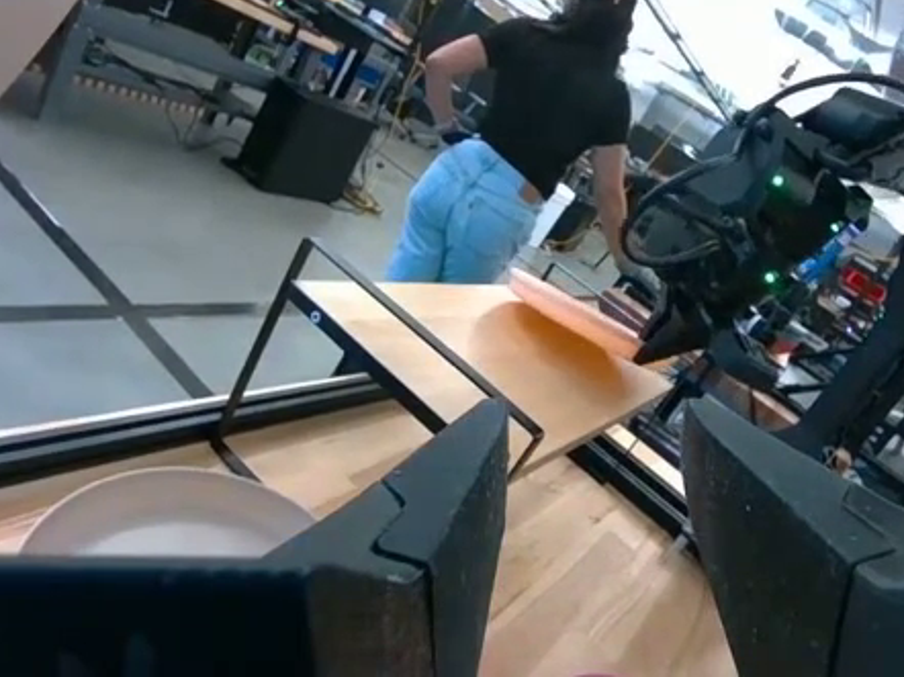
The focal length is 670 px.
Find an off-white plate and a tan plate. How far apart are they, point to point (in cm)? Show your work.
Off-white plate: pixel (160, 512), depth ≈ 40.5 cm
Tan plate: pixel (602, 332), depth ≈ 62.2 cm
Gap across the image ≈ 30.9 cm
Depth gap = 62.2 − 40.5 = 21.7 cm
Straight-line distance = √(gap across the image² + depth gap²) = √(30.9² + 21.7²) = 37.8 cm
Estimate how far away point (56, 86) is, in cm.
300.8
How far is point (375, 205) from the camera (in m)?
4.41
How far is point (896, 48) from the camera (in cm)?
398.4
